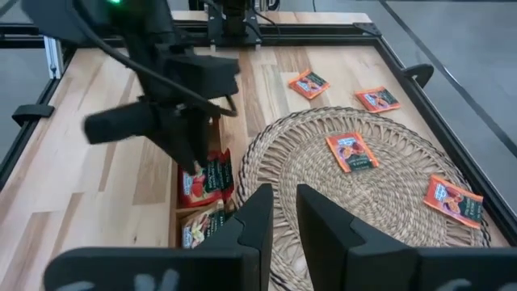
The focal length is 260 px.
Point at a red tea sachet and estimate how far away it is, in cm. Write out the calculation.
Location: (308, 84)
Opposite edges: (296, 76), (321, 92)
Apparent size = sqrt((321 - 296)^2 + (92 - 76)^2) = 30 px
True size: about 6.4 cm
Distance = focal length * true size / apparent size = 260 * 6.4 / 30 = 55.5 cm
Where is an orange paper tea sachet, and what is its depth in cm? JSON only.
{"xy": [458, 203], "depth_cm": 39.7}
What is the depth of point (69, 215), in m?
0.358
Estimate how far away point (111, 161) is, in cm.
41.4
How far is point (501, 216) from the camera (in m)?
0.388
